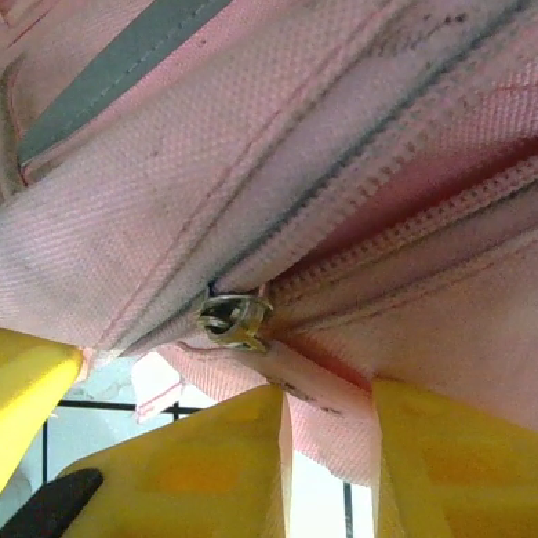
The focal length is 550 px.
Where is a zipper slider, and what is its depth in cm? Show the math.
Pixel: (235, 320)
Edge pixels: (198, 317), (265, 323)
Apparent size = √((265 - 198)² + (323 - 317)²) = 67 px
Physical size ≈ 1.0 cm
Distance from the camera = focal length × physical size / apparent size = 550 × 1.0 / 67 = 8.2 cm
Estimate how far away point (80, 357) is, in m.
0.10
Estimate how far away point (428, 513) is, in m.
0.06
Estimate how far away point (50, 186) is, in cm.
7.4
